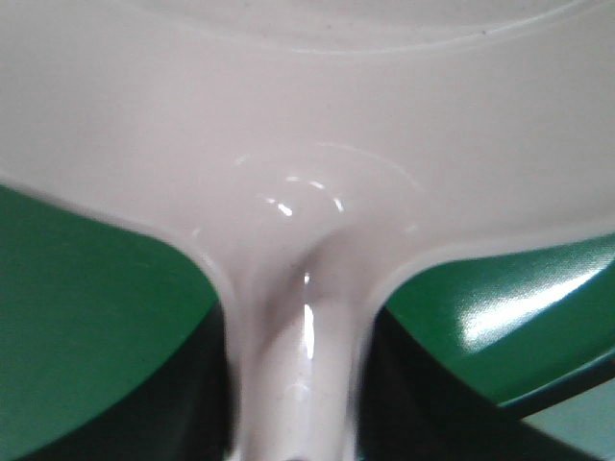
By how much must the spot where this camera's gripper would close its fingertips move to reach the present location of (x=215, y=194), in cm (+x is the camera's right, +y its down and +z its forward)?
(-2.1, -3.4, 0.1)

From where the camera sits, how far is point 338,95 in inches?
4.77

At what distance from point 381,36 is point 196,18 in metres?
0.046

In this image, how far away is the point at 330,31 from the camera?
11.6 cm

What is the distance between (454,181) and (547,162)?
24 millimetres

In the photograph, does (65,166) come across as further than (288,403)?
Yes

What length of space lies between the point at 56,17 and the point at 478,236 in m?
0.123

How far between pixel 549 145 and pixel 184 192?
0.093 metres

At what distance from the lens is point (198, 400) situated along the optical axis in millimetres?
84

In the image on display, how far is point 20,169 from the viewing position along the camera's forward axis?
13.6 centimetres

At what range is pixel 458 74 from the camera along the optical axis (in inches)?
4.65

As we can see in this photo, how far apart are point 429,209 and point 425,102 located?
27mm

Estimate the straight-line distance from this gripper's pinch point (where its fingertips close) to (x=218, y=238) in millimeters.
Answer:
31

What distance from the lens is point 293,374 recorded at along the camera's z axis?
4.69 inches

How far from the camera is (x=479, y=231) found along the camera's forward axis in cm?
13.1

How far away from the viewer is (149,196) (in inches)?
5.08

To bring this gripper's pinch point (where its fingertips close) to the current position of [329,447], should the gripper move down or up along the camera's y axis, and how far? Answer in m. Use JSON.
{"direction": "down", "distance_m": 0.020}

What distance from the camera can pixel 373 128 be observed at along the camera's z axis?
4.79 inches

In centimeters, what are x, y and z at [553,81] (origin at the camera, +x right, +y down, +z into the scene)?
(6.2, -3.1, 11.5)

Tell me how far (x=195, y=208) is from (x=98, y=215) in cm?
4.0

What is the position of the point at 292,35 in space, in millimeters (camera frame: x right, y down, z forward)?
(-1, -43, 117)

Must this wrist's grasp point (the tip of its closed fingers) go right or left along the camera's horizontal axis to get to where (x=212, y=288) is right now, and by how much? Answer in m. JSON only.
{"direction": "left", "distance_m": 0.028}

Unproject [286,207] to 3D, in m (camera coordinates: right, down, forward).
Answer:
(-0.002, 0.000, 0.119)

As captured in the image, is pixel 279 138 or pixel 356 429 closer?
pixel 356 429

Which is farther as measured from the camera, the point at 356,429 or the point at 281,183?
the point at 281,183
